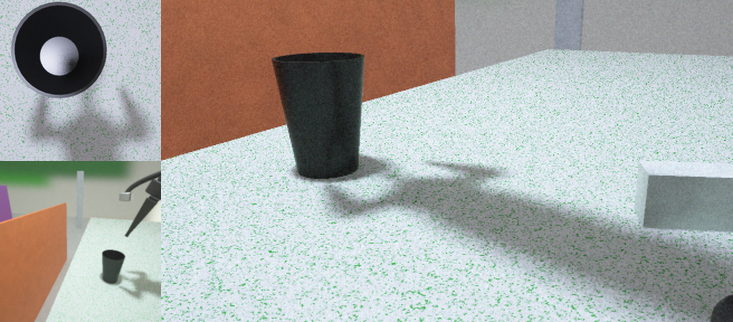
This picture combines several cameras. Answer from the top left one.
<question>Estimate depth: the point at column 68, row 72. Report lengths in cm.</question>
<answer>29.1cm</answer>
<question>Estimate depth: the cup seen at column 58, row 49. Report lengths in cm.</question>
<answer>28.8cm</answer>
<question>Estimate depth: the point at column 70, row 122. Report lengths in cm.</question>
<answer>30.0cm</answer>
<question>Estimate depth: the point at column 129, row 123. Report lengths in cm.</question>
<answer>30.9cm</answer>
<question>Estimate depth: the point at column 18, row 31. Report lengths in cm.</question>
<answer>17.9cm</answer>
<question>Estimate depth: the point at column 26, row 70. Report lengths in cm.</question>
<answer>20.3cm</answer>
